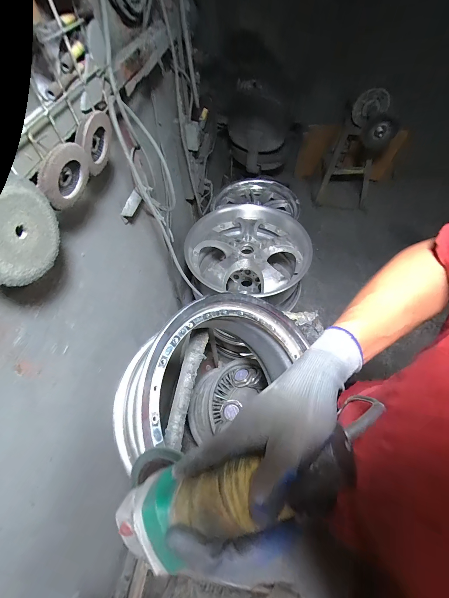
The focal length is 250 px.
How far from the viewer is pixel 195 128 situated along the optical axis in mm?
1034

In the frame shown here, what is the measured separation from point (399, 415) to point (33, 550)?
0.679 meters

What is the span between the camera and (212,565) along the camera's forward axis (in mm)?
207

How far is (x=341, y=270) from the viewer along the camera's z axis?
4.843 ft

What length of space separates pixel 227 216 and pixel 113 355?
71.7 cm

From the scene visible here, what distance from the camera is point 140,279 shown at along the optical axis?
31.97 inches

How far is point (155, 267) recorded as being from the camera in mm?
881

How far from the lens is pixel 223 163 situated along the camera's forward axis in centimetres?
180.2

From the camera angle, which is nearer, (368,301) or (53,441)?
(368,301)

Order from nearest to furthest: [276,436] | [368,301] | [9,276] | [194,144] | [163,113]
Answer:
[276,436]
[368,301]
[9,276]
[163,113]
[194,144]

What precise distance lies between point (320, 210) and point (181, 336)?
1.700 metres

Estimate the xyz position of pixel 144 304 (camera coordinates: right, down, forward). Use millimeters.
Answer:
(-284, 19, 893)

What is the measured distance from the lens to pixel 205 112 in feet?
3.991

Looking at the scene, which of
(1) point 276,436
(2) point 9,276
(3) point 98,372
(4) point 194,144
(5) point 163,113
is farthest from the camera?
(4) point 194,144

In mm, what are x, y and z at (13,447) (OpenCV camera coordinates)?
(-355, 250, 424)

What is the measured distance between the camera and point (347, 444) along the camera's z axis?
9.01 inches

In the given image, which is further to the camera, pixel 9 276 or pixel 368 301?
pixel 9 276

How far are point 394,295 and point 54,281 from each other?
1.762 feet

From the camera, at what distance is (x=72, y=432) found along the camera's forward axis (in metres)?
0.567

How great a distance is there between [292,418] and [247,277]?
984 mm

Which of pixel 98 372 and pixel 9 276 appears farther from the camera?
pixel 98 372

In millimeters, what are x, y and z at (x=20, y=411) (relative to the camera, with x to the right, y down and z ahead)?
(-348, 192, 429)

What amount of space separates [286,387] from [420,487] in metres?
0.128
